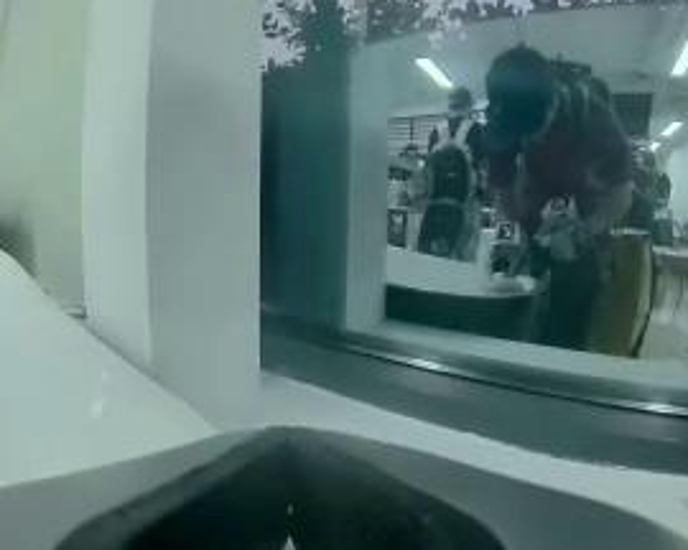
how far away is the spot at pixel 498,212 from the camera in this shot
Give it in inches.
26.6 inches.
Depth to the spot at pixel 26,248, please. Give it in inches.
44.1 inches.
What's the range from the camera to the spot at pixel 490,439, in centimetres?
50.0 centimetres.
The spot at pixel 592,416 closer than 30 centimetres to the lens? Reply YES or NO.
NO.
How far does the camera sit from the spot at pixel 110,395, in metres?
0.387 metres.
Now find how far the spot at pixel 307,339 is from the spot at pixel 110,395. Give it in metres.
0.398 metres.
